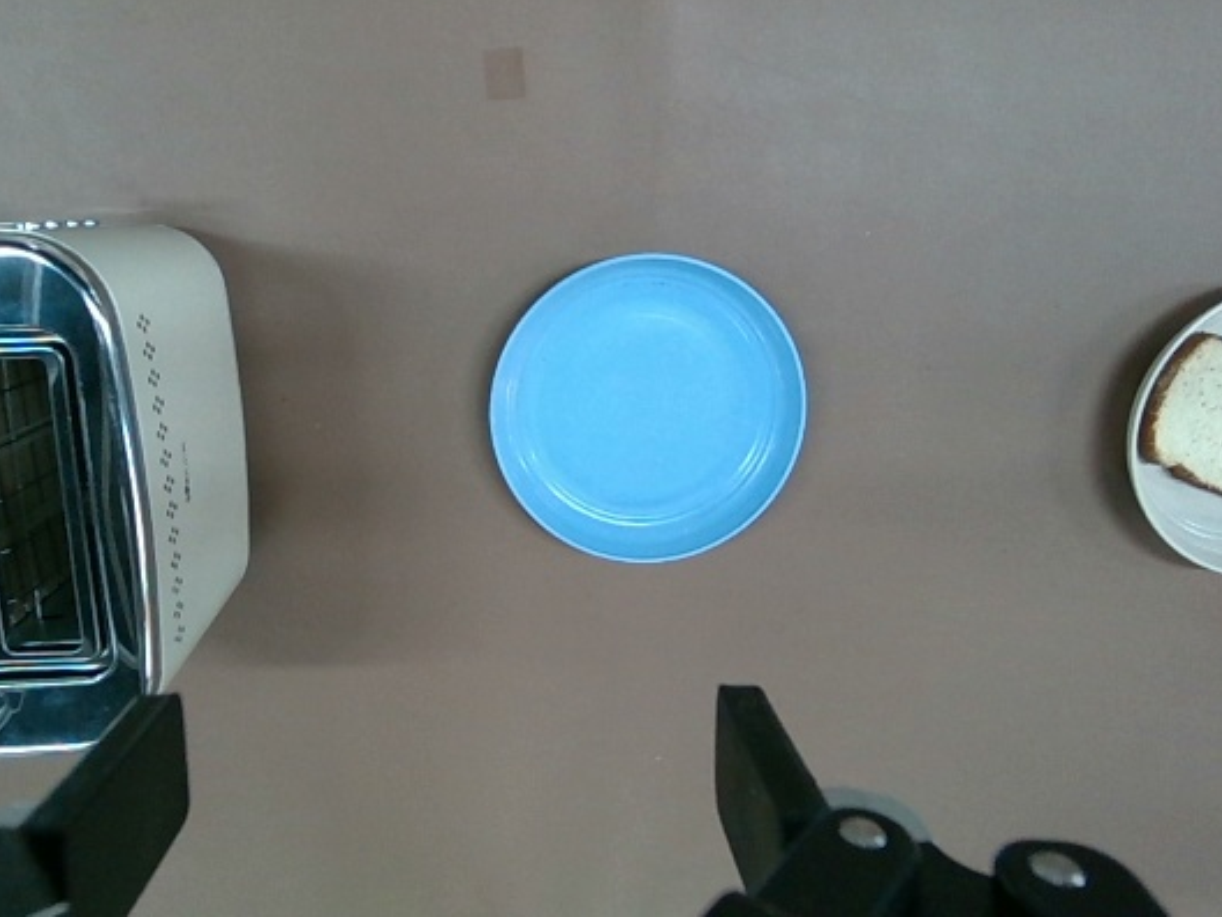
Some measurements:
Would pulling the toaster to the right bring it closer to the centre of the photo? Answer: yes
For the toaster to come early in a sideways sweep across the picture, which side should the sweep start on, left or right? Answer: left
